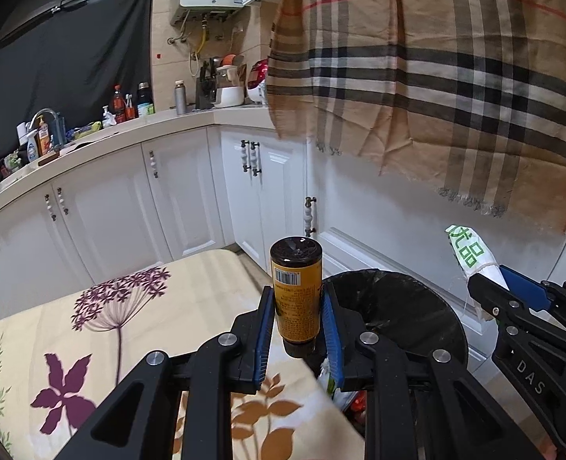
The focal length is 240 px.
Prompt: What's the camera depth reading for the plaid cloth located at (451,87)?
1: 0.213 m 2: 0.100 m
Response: 1: 0.213 m

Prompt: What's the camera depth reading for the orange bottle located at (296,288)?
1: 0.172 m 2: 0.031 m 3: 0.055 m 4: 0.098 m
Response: 4: 0.098 m

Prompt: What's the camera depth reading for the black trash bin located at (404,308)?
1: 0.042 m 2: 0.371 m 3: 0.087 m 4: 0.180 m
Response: 2: 0.371 m

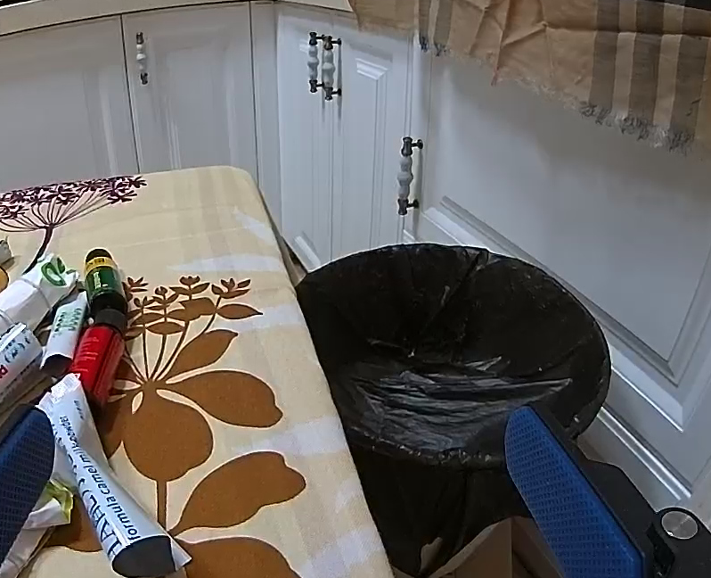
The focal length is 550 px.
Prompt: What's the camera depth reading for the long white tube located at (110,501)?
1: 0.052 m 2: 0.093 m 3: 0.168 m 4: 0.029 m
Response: 3: 0.168 m

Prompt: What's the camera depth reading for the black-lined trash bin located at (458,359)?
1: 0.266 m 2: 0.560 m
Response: 2: 0.560 m

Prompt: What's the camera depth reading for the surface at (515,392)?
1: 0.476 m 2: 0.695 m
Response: 1: 0.476 m

